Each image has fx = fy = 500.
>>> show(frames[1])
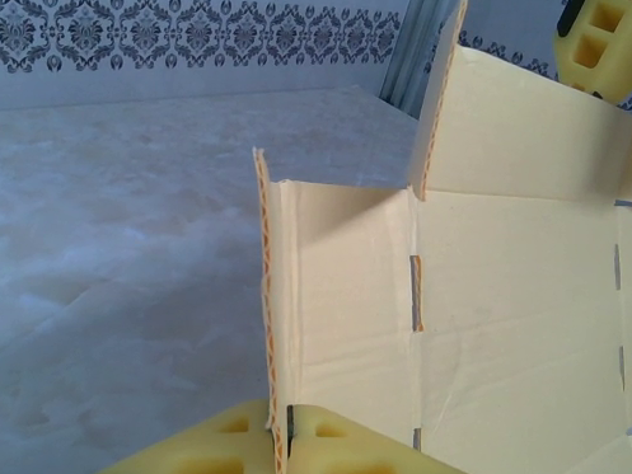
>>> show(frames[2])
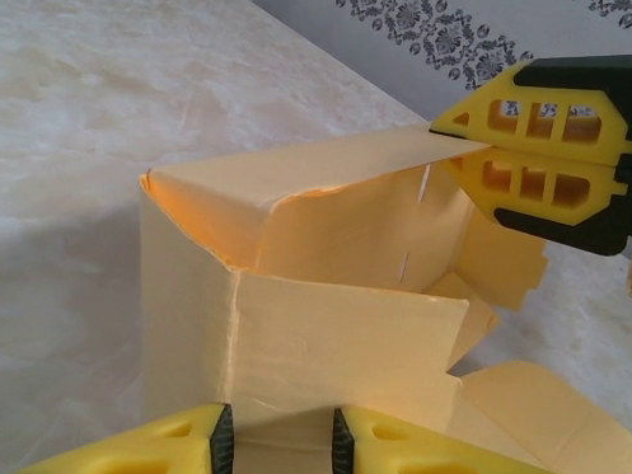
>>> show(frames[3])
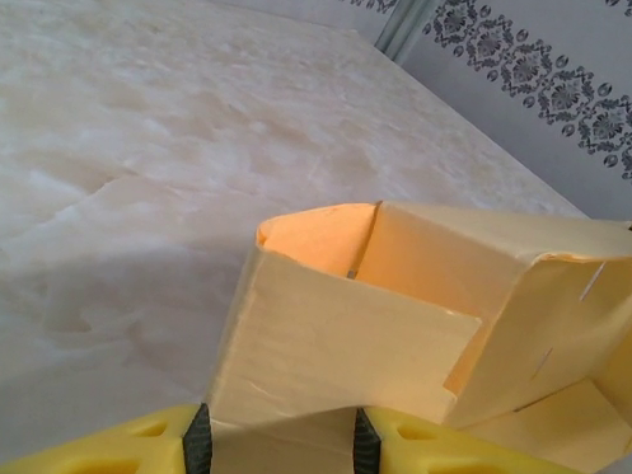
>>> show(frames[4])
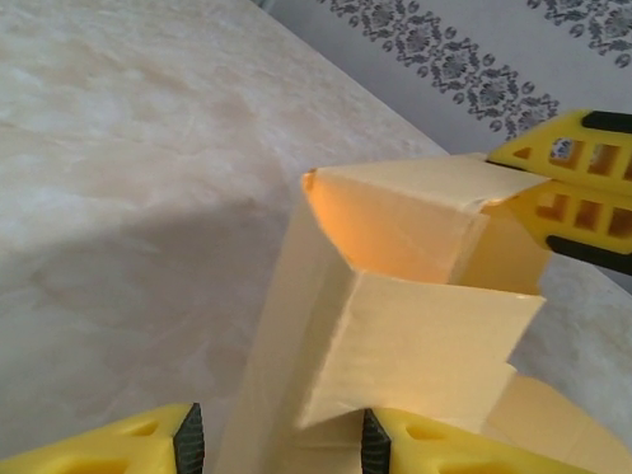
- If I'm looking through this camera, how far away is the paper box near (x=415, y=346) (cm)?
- 8.8 centimeters
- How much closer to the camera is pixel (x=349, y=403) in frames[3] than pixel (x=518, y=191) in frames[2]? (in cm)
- 7.8 centimeters
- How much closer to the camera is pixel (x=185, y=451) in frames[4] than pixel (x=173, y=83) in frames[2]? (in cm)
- 28.4 centimeters
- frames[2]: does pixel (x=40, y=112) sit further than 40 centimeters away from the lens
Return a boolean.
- false
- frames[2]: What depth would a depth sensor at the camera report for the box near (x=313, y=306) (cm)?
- 8.3 centimeters
